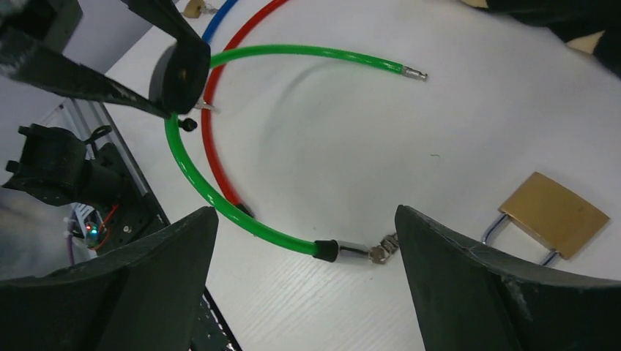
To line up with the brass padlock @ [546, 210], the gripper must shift right.
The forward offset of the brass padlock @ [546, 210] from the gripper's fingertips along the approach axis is 7.4 centimetres.
